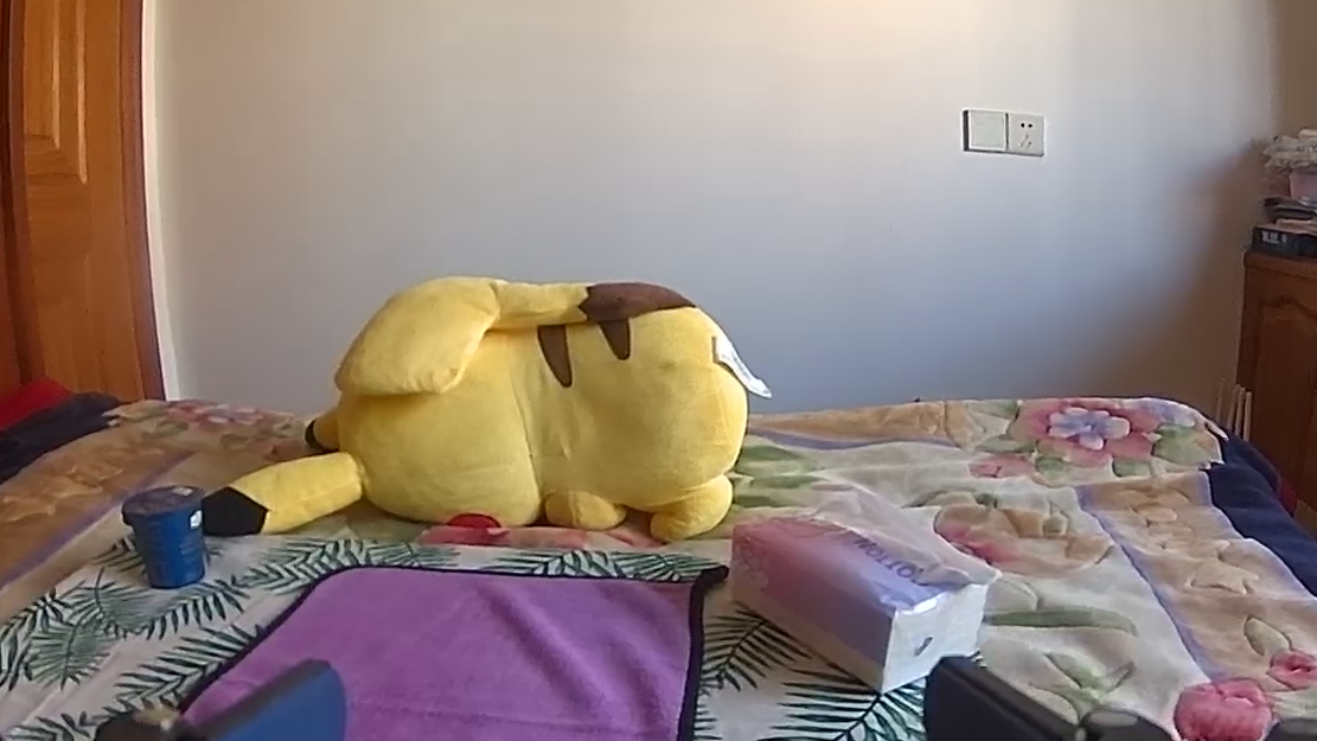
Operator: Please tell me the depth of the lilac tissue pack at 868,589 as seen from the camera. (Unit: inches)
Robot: 18.5
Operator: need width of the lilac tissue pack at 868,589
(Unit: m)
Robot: 0.102
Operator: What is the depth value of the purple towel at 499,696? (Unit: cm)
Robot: 46.2
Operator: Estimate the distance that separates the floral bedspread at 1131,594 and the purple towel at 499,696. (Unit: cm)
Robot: 47.1
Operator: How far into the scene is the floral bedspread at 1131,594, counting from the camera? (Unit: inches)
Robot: 23.3
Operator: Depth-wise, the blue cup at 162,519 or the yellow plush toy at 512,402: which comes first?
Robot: blue cup
